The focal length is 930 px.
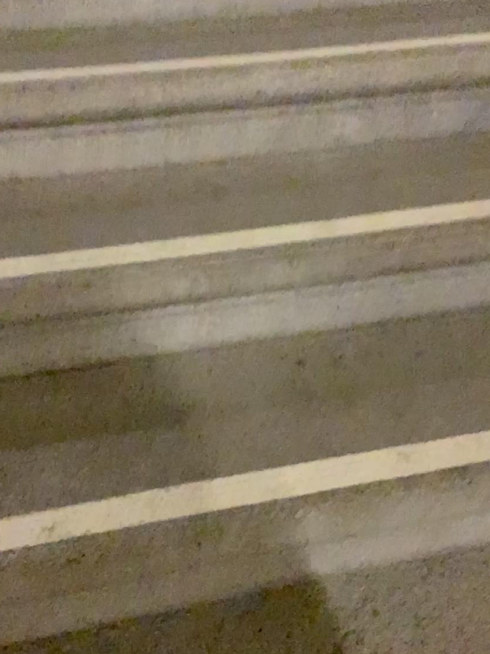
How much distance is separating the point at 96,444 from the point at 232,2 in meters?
0.88

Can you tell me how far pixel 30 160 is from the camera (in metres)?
1.38

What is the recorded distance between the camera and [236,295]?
50.0 inches

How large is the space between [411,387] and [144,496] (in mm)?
379

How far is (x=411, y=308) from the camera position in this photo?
1323 mm

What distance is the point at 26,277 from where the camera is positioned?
3.74ft

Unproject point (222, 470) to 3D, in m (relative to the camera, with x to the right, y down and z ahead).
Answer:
(-0.02, 0.16, 1.05)

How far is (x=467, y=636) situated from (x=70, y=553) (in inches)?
17.6

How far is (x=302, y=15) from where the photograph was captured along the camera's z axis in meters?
1.61

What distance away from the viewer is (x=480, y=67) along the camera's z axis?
1.50 metres

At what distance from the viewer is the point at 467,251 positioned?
1.28 meters

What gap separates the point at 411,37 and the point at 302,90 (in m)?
0.25

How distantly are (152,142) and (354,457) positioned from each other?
2.13ft

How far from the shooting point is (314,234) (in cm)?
122

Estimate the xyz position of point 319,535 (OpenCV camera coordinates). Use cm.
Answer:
(8, 23, 103)

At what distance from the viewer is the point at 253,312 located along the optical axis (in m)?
1.29

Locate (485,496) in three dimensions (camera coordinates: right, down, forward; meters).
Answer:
(0.28, 0.20, 1.09)
